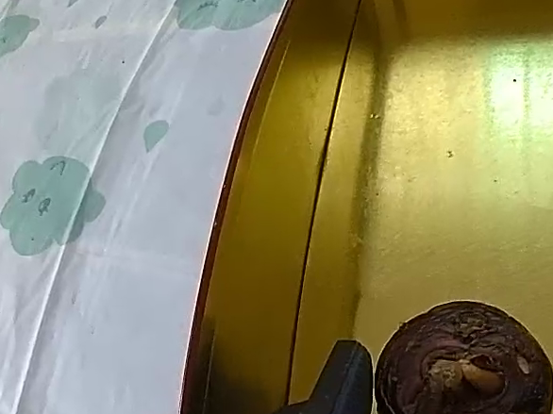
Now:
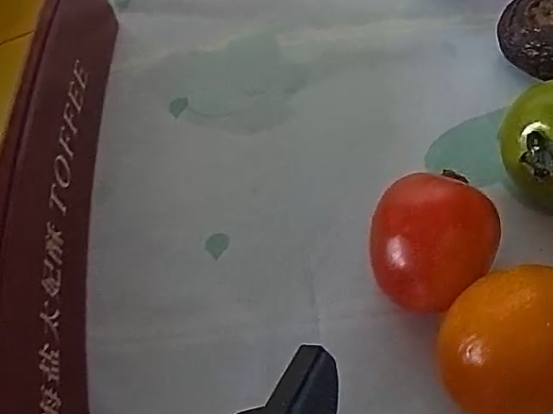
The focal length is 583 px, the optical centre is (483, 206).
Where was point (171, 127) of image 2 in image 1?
out of view
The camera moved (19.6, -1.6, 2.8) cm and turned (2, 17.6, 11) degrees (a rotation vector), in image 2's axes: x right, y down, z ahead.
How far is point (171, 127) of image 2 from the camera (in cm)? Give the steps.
In image 1: out of view, so can't triangulate
Depth by eye ≈ 17.5 cm
